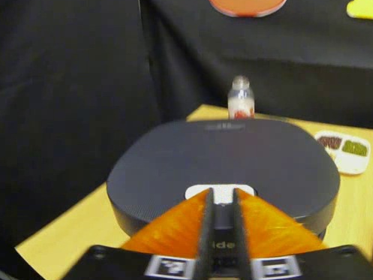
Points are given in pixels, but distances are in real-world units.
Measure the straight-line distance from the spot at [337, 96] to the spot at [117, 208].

67.8 cm

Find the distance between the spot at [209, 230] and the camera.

11.0 cm

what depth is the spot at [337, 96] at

59.8 cm

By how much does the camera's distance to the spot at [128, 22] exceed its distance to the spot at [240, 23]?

10.6 cm

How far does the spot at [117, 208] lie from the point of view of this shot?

19.4 cm

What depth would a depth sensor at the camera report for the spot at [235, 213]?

13.1 cm

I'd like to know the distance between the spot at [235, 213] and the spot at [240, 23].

66.6 cm

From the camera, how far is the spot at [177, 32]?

73.4 cm

